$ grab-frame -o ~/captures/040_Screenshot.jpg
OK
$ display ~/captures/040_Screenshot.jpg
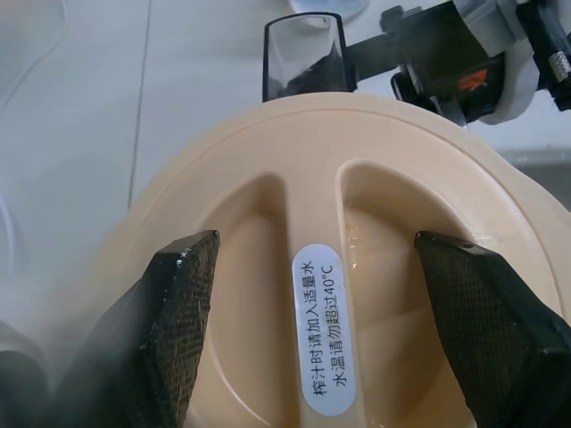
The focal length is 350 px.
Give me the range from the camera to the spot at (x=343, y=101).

4 inches.

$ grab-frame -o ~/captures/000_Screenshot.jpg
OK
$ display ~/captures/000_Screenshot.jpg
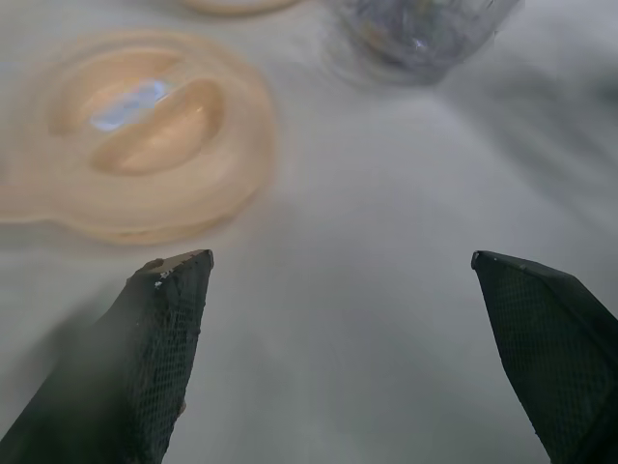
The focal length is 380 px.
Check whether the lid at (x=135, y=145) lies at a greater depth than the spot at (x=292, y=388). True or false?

True.

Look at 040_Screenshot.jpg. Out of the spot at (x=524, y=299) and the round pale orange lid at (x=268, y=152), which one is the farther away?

The round pale orange lid at (x=268, y=152).

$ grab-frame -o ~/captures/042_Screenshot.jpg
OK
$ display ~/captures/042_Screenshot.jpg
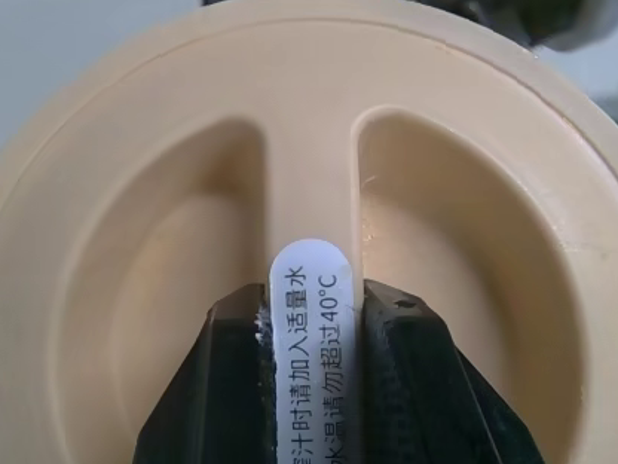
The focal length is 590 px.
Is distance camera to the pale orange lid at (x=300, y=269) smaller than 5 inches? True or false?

True.

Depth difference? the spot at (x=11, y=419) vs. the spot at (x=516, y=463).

1 inch.

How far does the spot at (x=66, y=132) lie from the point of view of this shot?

4 inches.

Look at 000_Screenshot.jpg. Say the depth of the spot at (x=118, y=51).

9 inches.

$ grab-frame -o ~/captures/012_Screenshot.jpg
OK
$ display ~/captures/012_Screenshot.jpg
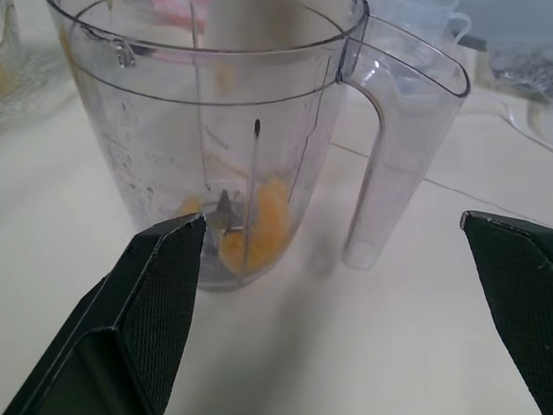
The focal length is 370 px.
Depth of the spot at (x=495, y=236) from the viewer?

3 inches.

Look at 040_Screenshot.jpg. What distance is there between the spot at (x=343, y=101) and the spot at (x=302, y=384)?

3 inches.

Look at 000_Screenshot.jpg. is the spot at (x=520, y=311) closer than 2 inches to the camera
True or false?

False.

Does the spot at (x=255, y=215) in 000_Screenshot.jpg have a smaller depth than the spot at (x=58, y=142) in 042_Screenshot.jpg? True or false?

False.

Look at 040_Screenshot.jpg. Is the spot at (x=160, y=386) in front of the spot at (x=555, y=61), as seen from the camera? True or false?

True.

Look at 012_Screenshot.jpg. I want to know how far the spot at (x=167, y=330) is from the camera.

3 inches.

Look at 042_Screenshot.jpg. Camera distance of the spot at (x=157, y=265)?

4 inches.

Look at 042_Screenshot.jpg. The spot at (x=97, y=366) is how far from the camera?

4 inches.

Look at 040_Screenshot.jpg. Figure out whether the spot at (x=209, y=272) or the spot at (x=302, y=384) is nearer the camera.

The spot at (x=302, y=384).

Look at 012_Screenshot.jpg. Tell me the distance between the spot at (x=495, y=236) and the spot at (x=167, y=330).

3 inches.

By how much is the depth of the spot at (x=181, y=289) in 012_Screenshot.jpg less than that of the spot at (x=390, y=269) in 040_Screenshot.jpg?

1 inch.

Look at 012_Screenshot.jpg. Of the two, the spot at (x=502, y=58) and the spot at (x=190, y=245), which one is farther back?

The spot at (x=502, y=58).

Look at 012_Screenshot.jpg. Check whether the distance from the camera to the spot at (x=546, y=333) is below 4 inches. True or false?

True.

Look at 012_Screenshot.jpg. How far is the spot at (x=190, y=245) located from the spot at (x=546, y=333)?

3 inches.

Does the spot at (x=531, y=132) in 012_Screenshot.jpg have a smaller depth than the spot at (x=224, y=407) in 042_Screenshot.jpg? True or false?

False.

